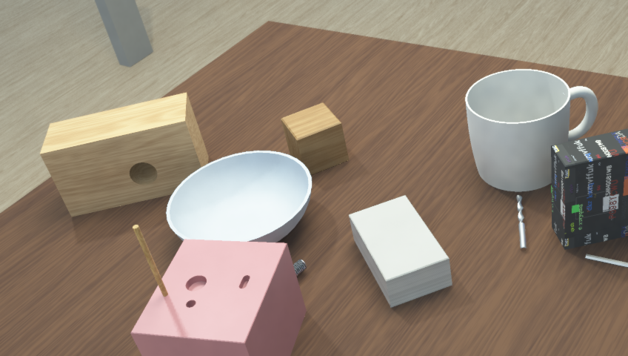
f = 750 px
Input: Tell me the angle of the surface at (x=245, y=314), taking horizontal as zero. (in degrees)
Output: 0
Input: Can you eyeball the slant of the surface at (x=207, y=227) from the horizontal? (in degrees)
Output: 31
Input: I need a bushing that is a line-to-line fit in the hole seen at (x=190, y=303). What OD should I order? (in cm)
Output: 0.7
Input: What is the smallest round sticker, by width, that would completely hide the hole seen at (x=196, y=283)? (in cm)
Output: 1.6
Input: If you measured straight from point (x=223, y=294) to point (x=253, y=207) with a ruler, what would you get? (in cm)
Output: 20.1
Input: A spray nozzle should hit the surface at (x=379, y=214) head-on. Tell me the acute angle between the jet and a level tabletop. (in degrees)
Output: 90
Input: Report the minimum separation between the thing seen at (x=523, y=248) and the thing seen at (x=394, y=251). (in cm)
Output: 6.6
